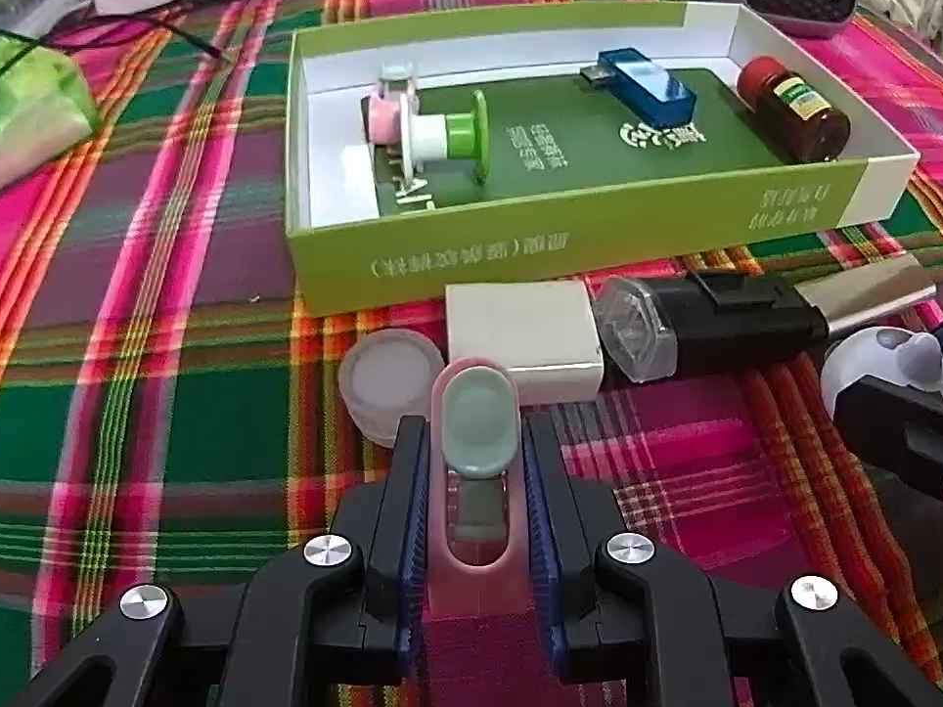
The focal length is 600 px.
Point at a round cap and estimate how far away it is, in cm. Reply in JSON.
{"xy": [388, 381], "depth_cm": 14.7}
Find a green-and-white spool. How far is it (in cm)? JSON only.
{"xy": [447, 137], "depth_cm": 20.8}
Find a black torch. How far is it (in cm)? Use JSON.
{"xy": [706, 323], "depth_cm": 14.1}
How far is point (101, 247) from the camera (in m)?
0.207
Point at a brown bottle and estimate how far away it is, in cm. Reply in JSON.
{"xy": [794, 108], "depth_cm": 22.5}
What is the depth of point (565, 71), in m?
0.285
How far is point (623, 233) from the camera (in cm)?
18.2
